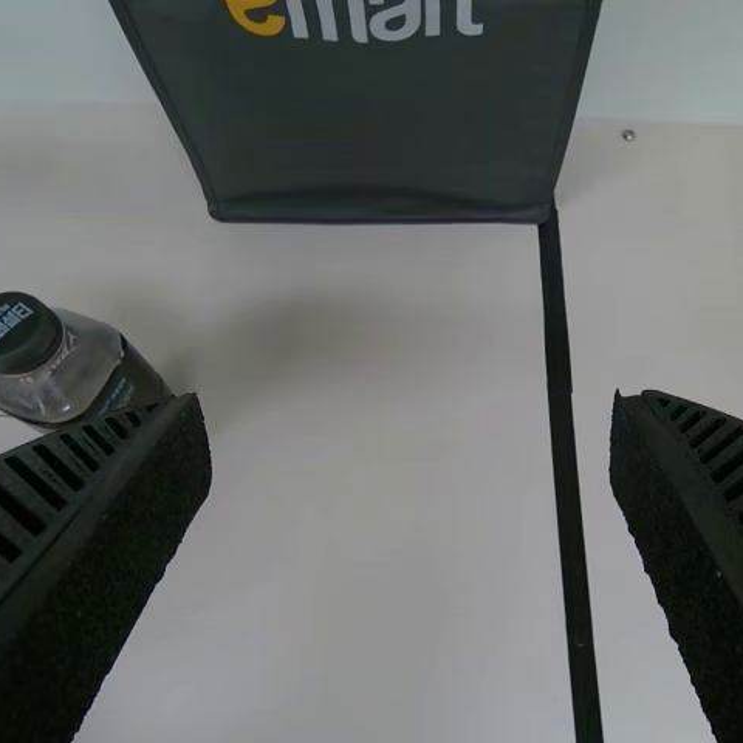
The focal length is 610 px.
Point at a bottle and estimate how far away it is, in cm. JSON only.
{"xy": [61, 367], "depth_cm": 31.2}
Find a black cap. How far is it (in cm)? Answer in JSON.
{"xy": [13, 333], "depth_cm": 29.3}
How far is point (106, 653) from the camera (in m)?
0.079
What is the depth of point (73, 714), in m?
0.072
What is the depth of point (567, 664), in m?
0.390
